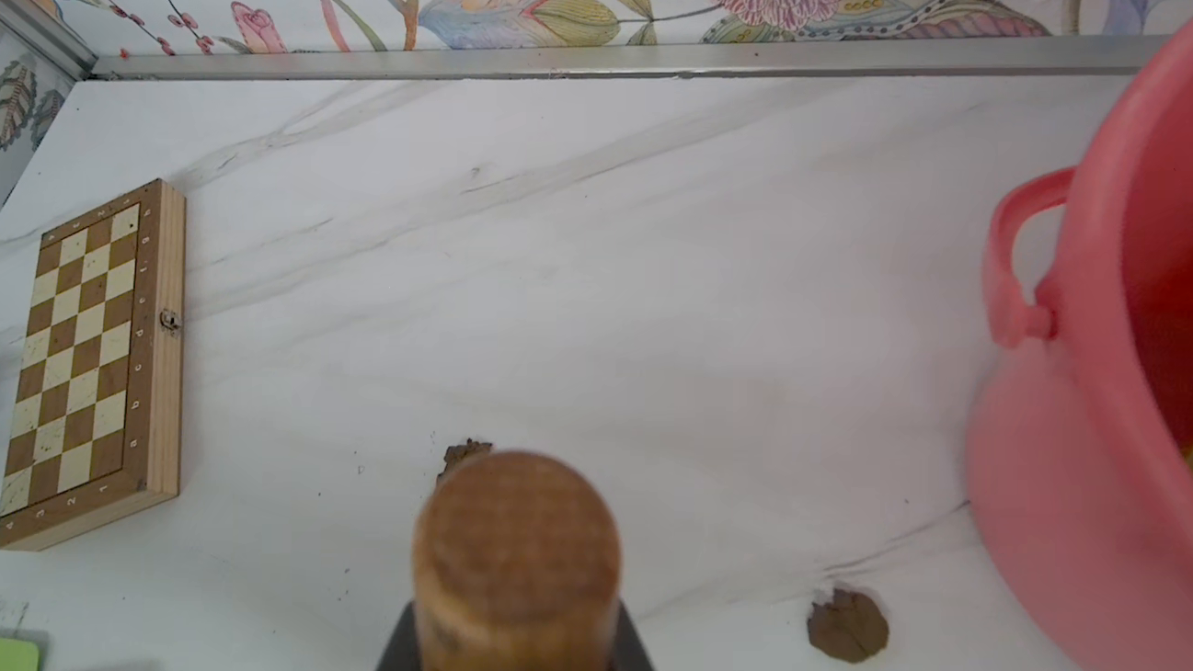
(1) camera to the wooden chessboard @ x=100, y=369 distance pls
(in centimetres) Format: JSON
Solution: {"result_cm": 43.7}
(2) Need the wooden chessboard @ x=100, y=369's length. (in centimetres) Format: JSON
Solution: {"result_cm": 24.3}
